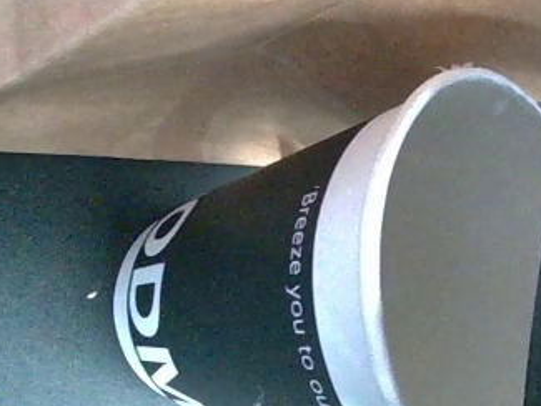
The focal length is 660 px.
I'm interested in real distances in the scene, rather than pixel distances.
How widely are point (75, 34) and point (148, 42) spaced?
0.019 m

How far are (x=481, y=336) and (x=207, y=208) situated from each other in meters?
0.072

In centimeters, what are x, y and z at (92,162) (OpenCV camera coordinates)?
(-4.9, -1.1, 19.3)

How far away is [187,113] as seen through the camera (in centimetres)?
18.9

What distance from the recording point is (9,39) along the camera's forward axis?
121 mm

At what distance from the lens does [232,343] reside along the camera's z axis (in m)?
0.134

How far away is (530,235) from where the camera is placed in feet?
0.487

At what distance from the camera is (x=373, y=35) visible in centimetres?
14.7

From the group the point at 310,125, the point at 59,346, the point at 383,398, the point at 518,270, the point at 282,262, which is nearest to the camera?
the point at 383,398

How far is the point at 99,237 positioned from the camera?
19.1cm

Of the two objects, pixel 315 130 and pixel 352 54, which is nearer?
pixel 352 54

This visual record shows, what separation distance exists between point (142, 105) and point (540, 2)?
0.339 feet

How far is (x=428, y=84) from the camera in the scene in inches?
4.61

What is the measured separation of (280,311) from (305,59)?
0.070m

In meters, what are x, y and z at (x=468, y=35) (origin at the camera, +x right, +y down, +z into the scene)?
(0.044, -0.037, 0.141)

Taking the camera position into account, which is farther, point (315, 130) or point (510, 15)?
point (315, 130)

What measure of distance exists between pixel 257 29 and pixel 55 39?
4.3 cm

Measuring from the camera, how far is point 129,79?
160 mm

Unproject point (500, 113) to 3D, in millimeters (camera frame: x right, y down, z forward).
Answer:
(50, -20, 137)

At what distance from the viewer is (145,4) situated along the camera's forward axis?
0.093 m

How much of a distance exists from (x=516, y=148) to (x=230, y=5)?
0.073m

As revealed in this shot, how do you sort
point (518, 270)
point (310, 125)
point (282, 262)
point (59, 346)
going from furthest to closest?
point (310, 125) → point (59, 346) → point (518, 270) → point (282, 262)

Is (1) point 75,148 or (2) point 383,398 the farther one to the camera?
(1) point 75,148
